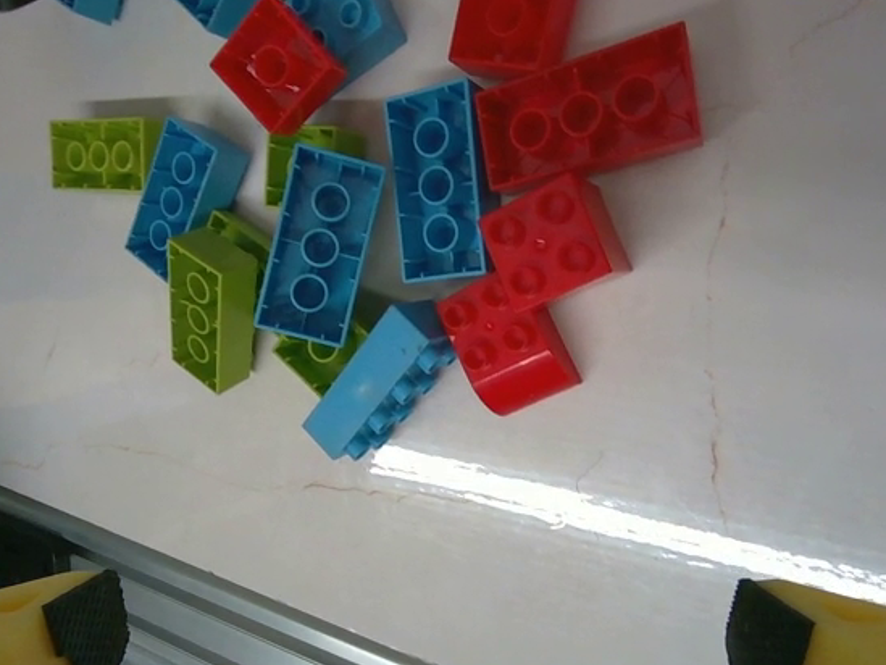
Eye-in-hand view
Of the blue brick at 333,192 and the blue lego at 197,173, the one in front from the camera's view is the blue brick.
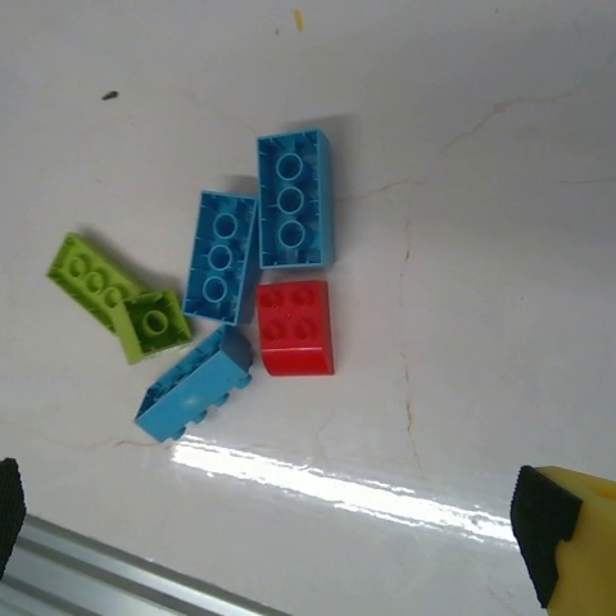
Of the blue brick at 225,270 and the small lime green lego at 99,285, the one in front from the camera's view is the blue brick.
